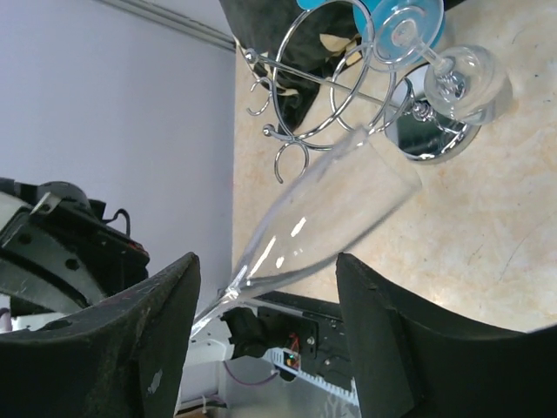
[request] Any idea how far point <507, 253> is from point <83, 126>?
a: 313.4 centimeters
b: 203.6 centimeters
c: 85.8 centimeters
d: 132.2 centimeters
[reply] c: 85.8 centimeters
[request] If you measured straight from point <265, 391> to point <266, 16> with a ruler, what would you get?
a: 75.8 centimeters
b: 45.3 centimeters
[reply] a: 75.8 centimeters
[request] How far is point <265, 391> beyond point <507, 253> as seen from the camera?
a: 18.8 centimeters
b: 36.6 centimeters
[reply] b: 36.6 centimeters
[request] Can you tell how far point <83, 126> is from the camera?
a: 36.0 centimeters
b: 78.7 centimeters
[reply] b: 78.7 centimeters
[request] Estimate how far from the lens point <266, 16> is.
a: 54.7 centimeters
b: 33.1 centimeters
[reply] a: 54.7 centimeters
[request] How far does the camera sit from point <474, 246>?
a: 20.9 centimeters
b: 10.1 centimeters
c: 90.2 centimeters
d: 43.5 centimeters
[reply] d: 43.5 centimeters
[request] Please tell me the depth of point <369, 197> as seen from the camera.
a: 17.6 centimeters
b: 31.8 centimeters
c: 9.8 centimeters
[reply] a: 17.6 centimeters
